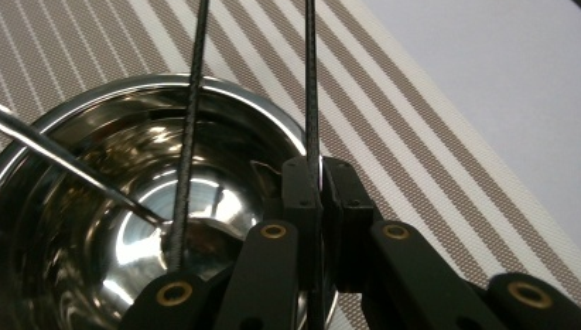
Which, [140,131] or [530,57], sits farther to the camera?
[530,57]

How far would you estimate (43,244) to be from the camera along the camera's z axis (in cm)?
12.7

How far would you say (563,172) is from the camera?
0.199 m

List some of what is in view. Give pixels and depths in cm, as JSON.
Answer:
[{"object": "steel bowl", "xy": [74, 278], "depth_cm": 13.7}, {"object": "metal stick", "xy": [65, 162], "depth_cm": 12.2}]

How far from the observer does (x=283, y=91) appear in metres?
0.199

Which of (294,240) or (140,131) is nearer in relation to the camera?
(294,240)

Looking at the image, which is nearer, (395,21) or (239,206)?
(239,206)

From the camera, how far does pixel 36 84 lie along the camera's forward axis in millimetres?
184

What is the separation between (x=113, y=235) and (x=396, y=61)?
0.676ft

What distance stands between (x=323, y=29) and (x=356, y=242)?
186mm

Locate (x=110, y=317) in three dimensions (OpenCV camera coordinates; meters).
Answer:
(-0.082, 0.070, 0.138)

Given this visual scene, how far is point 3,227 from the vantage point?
11.3cm

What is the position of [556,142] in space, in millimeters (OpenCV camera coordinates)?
(180, -15, 207)

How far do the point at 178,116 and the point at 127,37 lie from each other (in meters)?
0.101

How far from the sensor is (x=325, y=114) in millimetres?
196

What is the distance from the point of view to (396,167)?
0.187m

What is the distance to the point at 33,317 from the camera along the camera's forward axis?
116mm

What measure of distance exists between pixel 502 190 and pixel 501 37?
127 millimetres
